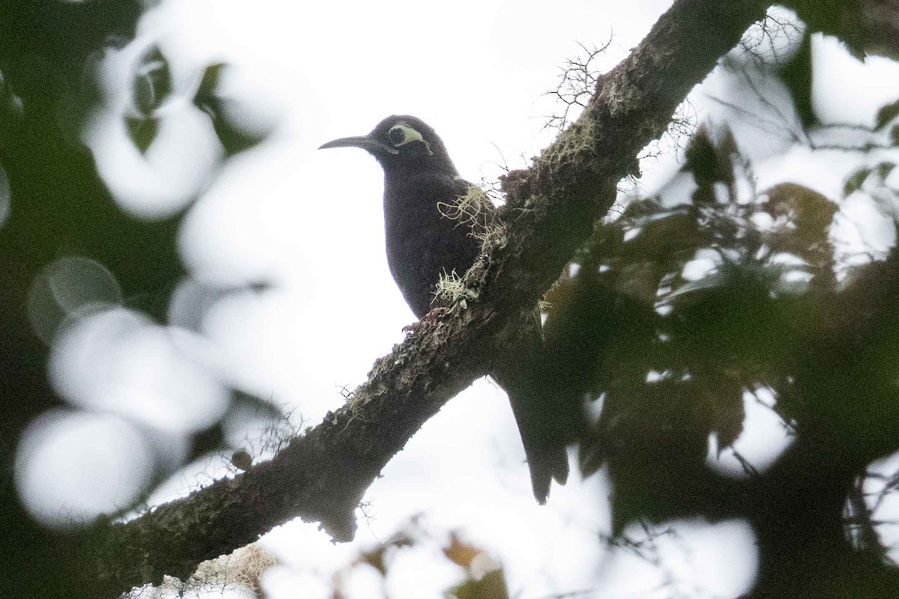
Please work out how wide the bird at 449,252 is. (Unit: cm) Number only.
6.5
